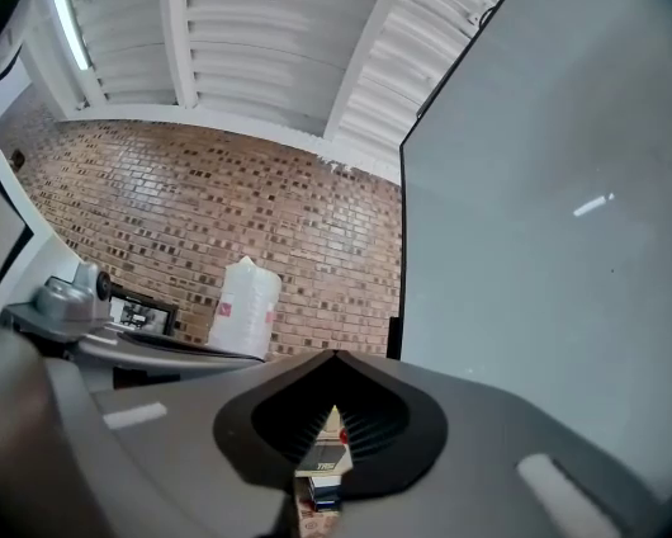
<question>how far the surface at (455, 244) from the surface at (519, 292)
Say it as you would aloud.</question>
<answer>Fourteen centimetres</answer>
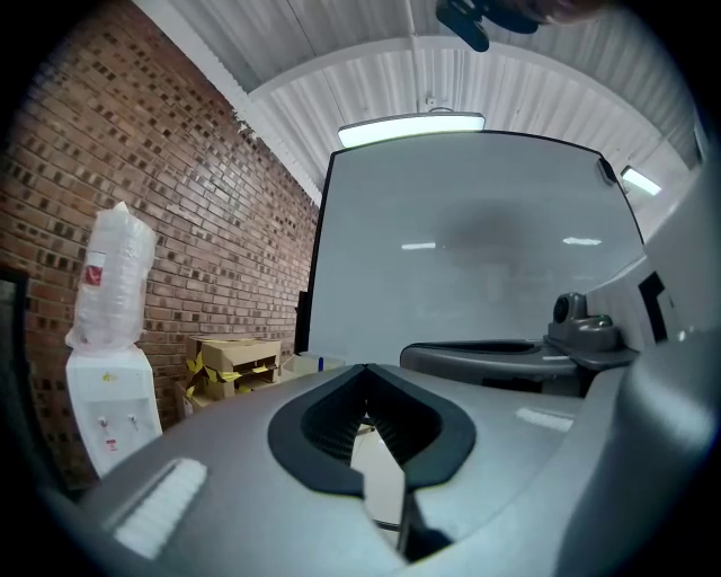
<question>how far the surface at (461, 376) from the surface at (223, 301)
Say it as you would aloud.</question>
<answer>One hundred twenty-seven centimetres</answer>
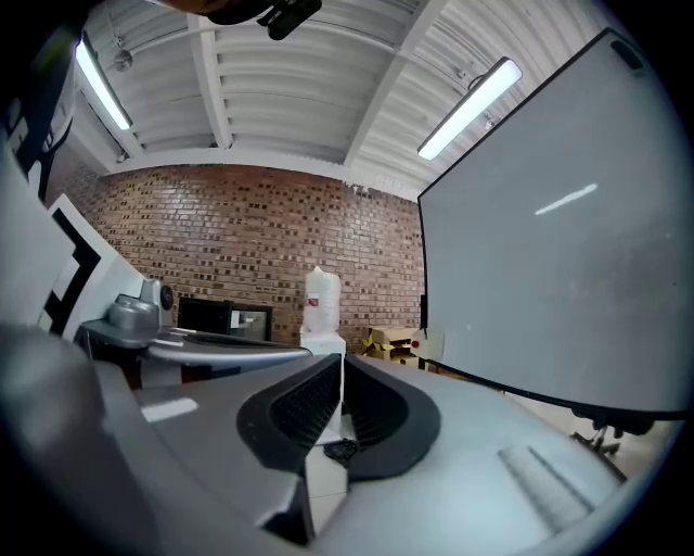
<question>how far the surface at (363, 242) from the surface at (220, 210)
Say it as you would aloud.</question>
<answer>One hundred forty-five centimetres</answer>
